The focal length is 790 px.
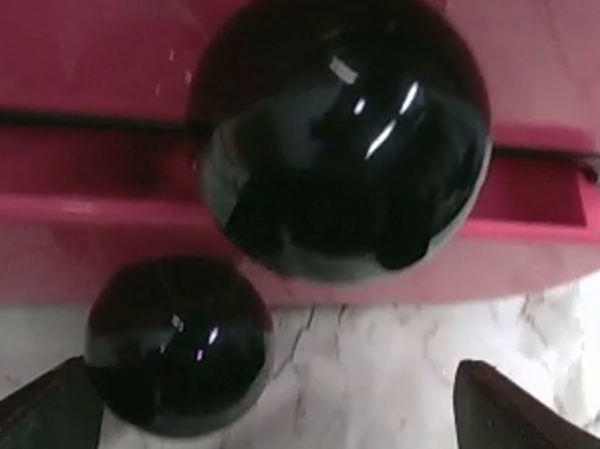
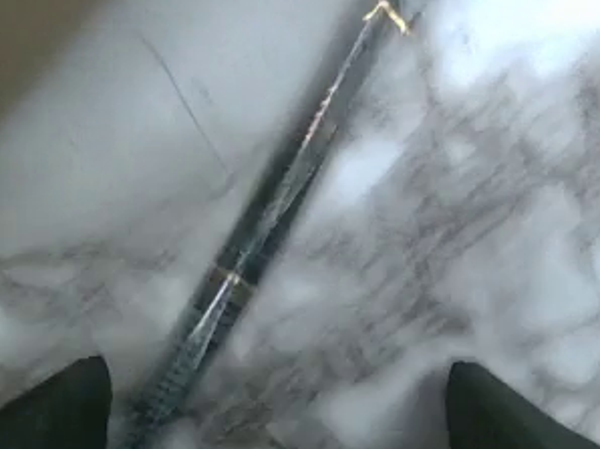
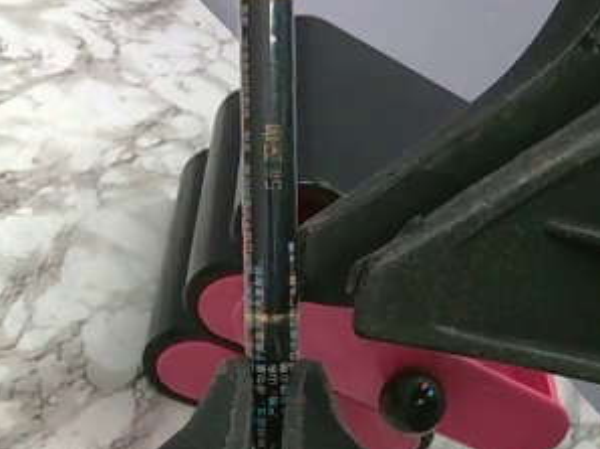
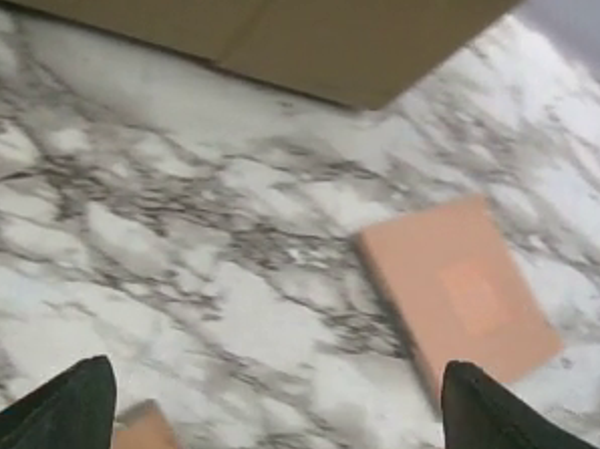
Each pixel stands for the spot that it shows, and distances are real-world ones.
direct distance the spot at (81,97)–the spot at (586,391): 31.7 centimetres
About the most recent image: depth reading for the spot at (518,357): 40.7 centimetres
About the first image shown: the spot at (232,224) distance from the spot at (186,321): 4.3 centimetres
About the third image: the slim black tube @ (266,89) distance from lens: 14.1 centimetres
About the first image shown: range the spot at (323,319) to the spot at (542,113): 8.3 centimetres
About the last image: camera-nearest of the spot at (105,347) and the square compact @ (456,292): the spot at (105,347)
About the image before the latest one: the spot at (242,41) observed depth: 14.3 centimetres
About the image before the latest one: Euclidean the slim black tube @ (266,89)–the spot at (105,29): 65.4 centimetres
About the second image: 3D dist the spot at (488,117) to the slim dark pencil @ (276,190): 4.4 centimetres
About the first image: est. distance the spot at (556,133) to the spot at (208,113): 6.2 centimetres
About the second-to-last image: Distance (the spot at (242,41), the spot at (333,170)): 25.6 centimetres
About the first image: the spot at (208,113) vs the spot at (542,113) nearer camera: the spot at (208,113)
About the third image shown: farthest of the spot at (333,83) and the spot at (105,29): the spot at (105,29)
